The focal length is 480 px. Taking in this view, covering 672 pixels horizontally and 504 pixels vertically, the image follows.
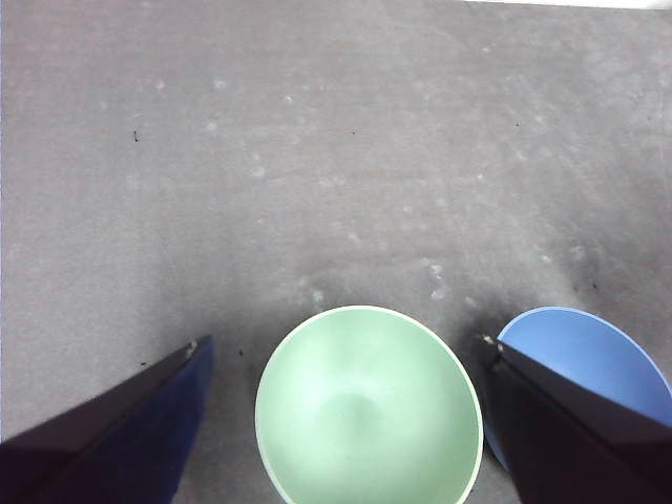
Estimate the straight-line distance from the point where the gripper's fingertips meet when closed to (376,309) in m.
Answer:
0.219

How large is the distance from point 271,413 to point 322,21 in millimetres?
580

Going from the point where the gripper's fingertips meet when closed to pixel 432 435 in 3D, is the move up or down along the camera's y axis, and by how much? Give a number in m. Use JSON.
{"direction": "down", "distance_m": 0.104}

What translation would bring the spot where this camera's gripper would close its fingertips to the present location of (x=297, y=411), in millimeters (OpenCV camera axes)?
(-34, 90, 219)

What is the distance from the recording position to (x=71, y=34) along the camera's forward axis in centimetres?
57.8

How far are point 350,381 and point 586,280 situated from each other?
0.287 meters

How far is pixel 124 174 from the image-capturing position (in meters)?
0.472

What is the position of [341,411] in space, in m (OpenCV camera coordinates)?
(-0.002, 0.124, 0.373)

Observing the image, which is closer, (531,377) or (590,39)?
(531,377)

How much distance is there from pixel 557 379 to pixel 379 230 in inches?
15.52

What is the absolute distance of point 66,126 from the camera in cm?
49.4

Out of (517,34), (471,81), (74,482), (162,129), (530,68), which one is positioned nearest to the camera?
(74,482)

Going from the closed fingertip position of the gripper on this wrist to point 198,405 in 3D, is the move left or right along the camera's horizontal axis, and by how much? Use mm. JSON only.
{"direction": "left", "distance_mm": 36}

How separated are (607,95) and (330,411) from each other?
63.9 centimetres

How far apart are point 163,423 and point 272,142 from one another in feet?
1.525

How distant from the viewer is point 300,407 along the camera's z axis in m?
0.356

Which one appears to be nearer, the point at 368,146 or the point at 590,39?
the point at 368,146

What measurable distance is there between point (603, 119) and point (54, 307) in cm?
70.4

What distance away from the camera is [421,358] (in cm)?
35.6

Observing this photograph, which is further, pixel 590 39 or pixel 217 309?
pixel 590 39

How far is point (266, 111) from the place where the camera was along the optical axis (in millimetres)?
562

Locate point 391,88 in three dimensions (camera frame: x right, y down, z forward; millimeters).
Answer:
(62, -217, 630)

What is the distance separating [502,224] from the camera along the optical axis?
20.80 inches

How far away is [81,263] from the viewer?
41.1cm

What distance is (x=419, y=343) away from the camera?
1.158 ft

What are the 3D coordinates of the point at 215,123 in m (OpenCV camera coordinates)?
(-0.144, -0.145, 0.536)

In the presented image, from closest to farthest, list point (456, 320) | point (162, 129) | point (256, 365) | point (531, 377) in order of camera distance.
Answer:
point (531, 377) < point (256, 365) < point (456, 320) < point (162, 129)
